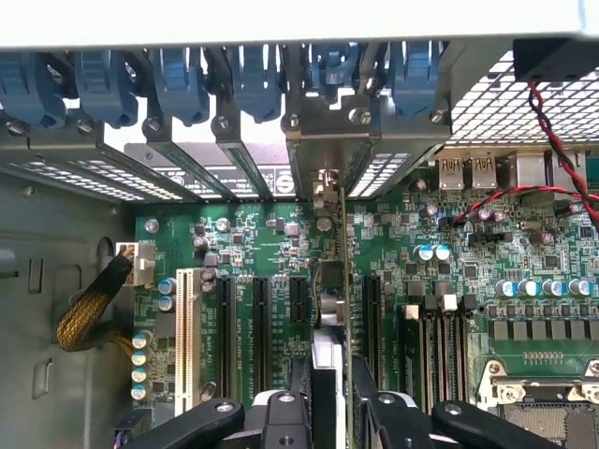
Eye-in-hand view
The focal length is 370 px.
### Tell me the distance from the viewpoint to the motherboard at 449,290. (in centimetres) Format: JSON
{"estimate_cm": 20.5}

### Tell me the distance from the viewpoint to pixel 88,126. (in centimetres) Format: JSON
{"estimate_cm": 10.6}

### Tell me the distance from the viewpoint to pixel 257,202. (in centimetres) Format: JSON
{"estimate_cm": 21.6}

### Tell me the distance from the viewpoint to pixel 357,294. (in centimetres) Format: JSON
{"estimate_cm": 20.9}

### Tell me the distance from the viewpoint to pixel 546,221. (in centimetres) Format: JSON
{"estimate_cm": 21.0}

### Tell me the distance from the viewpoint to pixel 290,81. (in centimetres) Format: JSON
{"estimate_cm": 10.4}

